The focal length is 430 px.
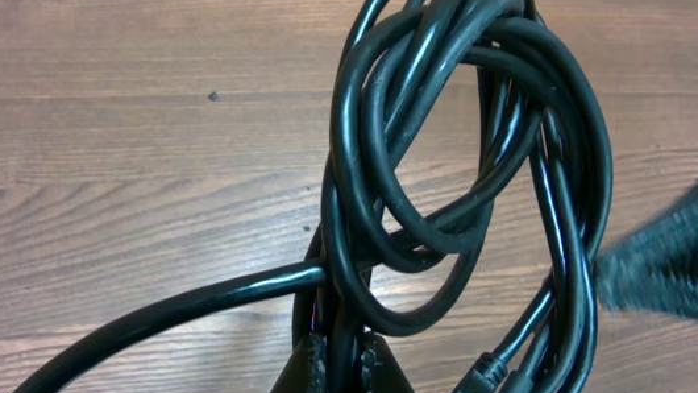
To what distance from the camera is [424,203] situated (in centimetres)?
42.8

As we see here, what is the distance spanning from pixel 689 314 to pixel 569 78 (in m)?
0.103

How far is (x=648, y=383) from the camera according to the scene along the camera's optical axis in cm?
40.0

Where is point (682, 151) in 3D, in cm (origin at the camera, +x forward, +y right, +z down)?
(53.6, 42.3, -5.7)

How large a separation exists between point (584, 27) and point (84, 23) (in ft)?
2.026

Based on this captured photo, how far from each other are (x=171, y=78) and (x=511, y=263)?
1.260 ft

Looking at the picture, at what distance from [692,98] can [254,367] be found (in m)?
0.655

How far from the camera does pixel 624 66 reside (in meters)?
0.577

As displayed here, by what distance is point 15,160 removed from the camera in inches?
14.32

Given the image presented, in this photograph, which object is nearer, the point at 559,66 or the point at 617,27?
the point at 559,66

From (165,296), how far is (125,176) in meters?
0.115

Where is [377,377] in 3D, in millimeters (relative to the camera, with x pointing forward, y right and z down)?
(71, 5, 30)

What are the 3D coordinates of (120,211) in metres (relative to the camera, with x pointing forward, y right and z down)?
(0.365, -0.195, 0.013)

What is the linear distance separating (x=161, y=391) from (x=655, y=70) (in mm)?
702

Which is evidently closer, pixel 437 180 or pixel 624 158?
pixel 437 180

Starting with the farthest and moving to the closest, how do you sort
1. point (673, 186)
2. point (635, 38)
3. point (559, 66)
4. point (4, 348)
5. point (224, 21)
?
point (635, 38) > point (673, 186) > point (224, 21) > point (4, 348) > point (559, 66)

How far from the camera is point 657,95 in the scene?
568 mm

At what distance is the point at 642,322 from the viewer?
0.425 metres

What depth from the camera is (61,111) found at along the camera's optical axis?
0.389m

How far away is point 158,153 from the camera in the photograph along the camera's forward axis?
392mm

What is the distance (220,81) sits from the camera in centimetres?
43.7

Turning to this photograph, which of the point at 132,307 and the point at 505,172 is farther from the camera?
the point at 132,307

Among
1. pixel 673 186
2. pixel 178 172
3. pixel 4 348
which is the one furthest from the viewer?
pixel 673 186
